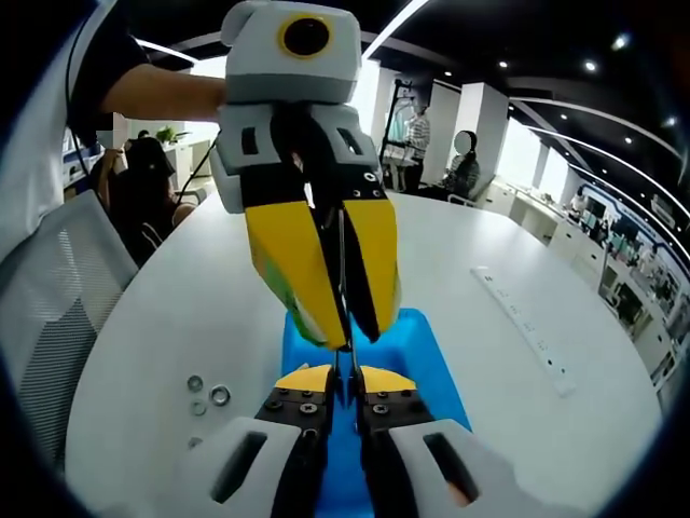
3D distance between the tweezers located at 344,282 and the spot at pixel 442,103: 473.8 cm
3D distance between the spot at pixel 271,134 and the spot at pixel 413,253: 35.8 cm
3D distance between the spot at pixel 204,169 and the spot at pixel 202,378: 417.4 cm
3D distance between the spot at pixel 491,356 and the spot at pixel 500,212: 308.1 cm
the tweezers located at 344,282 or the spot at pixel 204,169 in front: the tweezers located at 344,282
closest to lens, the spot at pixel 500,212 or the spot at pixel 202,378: the spot at pixel 202,378
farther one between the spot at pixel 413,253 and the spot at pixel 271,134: the spot at pixel 413,253
